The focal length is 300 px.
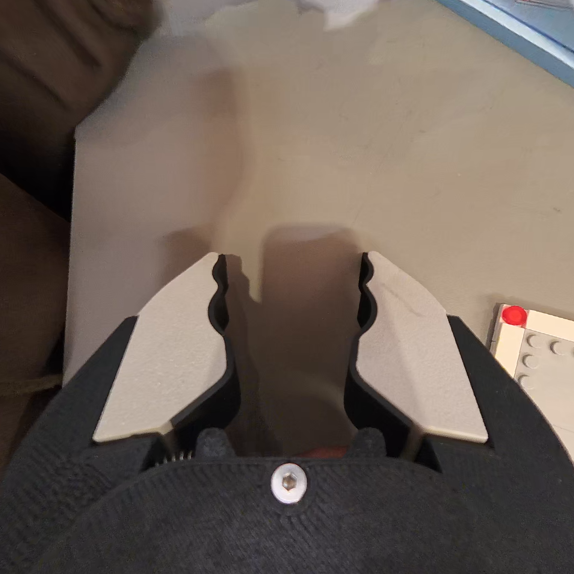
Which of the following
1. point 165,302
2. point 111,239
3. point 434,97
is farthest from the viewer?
point 111,239

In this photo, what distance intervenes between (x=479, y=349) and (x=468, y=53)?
16.1 cm

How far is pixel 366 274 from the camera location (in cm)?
12.1

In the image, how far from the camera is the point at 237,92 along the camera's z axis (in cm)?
17.6

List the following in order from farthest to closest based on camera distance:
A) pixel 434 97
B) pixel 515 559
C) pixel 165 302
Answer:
pixel 434 97, pixel 165 302, pixel 515 559

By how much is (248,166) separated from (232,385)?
0.13 m

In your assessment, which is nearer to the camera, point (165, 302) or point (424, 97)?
point (165, 302)

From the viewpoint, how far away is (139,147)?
0.18m

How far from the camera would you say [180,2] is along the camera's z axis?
0.651ft

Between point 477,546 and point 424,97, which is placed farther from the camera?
point 424,97

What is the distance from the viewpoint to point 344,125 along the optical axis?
0.516 ft

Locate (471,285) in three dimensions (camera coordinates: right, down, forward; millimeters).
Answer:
(82, -1, 132)

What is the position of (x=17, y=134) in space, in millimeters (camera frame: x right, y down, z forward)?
(-164, -94, 186)

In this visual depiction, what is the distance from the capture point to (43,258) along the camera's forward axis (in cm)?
17.0

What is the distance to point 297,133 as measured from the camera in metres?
0.16

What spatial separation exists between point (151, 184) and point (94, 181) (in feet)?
0.13

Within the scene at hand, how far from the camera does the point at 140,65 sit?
19.6 cm

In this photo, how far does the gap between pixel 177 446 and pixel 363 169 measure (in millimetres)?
141

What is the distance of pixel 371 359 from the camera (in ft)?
0.25

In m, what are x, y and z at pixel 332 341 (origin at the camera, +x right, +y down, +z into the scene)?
(0.021, 0.025, 0.141)

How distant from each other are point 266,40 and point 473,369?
20.8 cm
